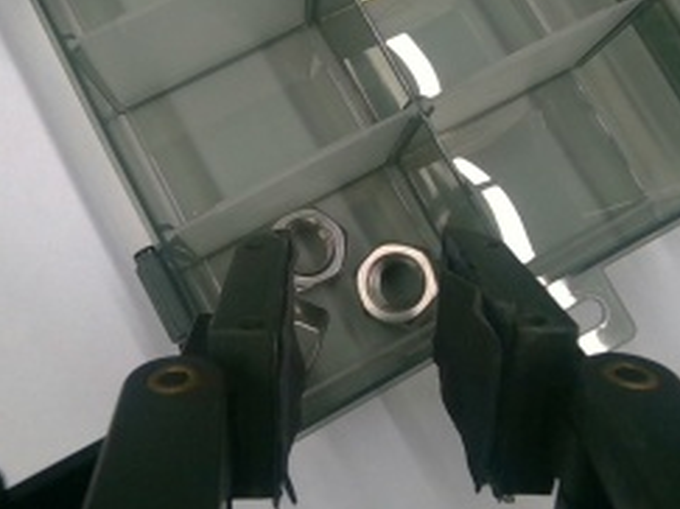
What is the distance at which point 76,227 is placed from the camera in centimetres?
16.6

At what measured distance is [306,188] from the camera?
15.0 cm

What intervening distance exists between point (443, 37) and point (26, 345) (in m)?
0.148

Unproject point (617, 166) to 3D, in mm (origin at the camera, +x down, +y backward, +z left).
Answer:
(-26, -182, -82)

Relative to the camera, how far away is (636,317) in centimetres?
17.9

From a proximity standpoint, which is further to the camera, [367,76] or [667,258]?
[667,258]

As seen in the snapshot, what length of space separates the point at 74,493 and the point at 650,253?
0.555 feet

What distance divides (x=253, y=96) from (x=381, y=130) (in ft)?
0.175

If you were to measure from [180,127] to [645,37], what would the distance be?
12.5 centimetres

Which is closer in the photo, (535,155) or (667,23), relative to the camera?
(667,23)

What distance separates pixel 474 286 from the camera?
8.3 centimetres

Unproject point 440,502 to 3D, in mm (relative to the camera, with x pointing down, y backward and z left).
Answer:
(67, -167, -27)

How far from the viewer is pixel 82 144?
16.9 centimetres

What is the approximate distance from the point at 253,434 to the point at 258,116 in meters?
0.119

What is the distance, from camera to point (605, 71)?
0.183 m

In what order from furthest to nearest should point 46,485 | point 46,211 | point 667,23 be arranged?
point 46,211
point 667,23
point 46,485

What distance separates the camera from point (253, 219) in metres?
0.153

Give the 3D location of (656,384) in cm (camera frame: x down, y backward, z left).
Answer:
(1.4, -6.8, -3.5)

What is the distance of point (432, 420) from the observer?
16.9 centimetres

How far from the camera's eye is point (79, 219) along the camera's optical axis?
6.55 inches

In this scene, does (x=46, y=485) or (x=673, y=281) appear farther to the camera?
(x=673, y=281)

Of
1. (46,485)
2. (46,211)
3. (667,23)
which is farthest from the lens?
(46,211)

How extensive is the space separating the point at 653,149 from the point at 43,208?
0.581 ft
